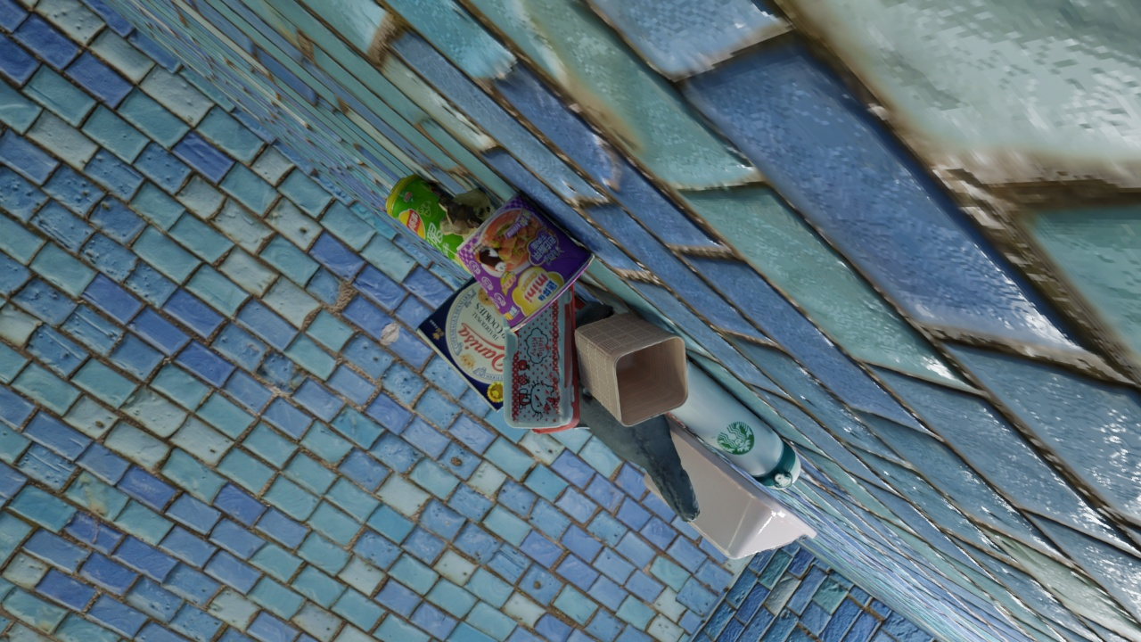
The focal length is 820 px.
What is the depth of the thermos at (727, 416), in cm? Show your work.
Opposite edges: (688, 390), (796, 480)
True span parallel to the image plane ~ 17.4 cm
Span in pixels = sqrt((796 - 688)**2 + (480 - 390)**2) = 141 px
Distance from the camera = focal length * true span / span in pixels = 820 * 17.4 / 141 = 101.2 cm
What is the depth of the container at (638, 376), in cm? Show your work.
Opposite edges: (578, 367), (686, 367)
True span parallel to the image plane ~ 12.3 cm
Span in pixels = 686 - 578 = 108 px
Distance from the camera = focal length * true span / span in pixels = 820 * 12.3 / 108 = 93.4 cm
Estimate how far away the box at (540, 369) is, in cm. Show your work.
Opposite edges: (568, 289), (573, 428)
True span parallel to the image plane ~ 16.6 cm
Span in pixels = sqrt((573 - 568)**2 + (428 - 289)**2) = 139 px
Distance from the camera = focal length * true span / span in pixels = 820 * 16.6 / 139 = 97.9 cm
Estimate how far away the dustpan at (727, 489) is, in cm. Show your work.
Opposite edges: (670, 421), (814, 536)
True span parallel to the image plane ~ 24.8 cm
Span in pixels = sqrt((814 - 670)**2 + (536 - 421)**2) = 184 px
Distance from the camera = focal length * true span / span in pixels = 820 * 24.8 / 184 = 110.5 cm
